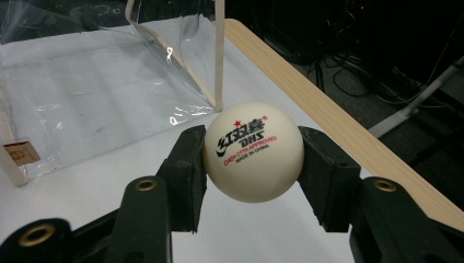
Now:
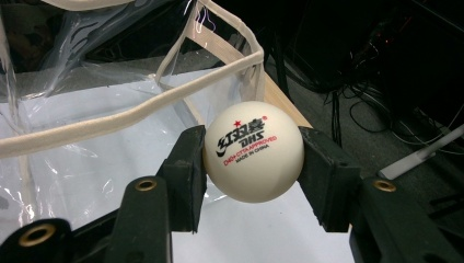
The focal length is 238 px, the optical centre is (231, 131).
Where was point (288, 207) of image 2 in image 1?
hidden
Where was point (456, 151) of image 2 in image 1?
[436, 105]
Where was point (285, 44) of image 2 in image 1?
[262, 18]
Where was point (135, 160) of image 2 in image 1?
[113, 90]
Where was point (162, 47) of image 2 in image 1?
out of view
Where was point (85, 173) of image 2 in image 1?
[63, 102]
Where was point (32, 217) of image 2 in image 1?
[11, 137]
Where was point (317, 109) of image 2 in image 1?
hidden
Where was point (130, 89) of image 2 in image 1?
[104, 34]
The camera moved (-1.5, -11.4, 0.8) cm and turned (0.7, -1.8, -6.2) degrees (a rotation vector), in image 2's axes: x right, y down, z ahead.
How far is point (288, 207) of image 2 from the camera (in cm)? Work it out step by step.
Match in image 1: hidden, so can't triangulate
Depth ≈ 34.5 cm
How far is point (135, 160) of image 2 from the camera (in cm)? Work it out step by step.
Match in image 1: (113, 90)
Lens distortion: small
With the camera's turn undone = (113, 90) rotated by (-0.7, 1.8, 6.2) degrees = (127, 82)
Shift in y = 82 - 160 = -78 px
Pixels from centre = 82 - 131 = -49 px
Depth = (focal length · move down - pixels from centre · move ahead) / shift = (238 · (-11.4) - (-49) · 0.8) / (-78) = (-2713.2 - (-39.2)) / (-78) = -2674 / (-78) = 34.3 cm
